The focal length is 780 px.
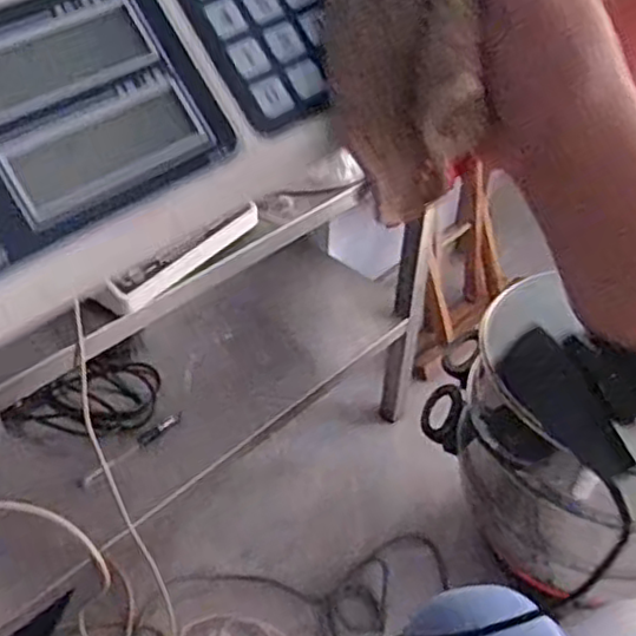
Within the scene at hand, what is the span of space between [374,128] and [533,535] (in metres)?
0.792

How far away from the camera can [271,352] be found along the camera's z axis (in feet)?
3.711

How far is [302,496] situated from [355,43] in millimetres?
1002

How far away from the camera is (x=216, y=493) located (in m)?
1.128

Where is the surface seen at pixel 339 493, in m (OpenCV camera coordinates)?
(0.030, 0.268, 1.242)

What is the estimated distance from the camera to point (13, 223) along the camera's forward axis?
0.233 m

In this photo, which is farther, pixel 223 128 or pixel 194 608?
pixel 194 608

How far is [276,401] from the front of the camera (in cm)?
108.1

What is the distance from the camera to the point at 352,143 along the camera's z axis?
28.7cm

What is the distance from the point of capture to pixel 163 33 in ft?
0.879

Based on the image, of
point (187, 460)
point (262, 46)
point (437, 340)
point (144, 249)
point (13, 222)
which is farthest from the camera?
point (437, 340)

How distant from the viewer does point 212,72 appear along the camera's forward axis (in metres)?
0.274

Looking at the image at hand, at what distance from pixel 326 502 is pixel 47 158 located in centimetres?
104.3

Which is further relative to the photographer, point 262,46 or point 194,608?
point 194,608

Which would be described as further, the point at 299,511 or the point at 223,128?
the point at 299,511

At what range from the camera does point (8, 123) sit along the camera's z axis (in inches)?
9.36

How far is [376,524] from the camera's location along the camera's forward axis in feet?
4.100

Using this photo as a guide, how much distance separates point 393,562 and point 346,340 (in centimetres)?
31.0

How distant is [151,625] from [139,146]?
861 mm

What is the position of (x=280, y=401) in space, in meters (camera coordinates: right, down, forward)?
(-0.054, 0.112, 1.081)

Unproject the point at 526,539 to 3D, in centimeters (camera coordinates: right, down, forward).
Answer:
(24.8, 26.2, 98.1)

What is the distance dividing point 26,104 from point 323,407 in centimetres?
106.4

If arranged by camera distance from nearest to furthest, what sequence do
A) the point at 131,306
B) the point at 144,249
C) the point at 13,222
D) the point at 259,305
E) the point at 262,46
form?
the point at 13,222
the point at 144,249
the point at 262,46
the point at 131,306
the point at 259,305
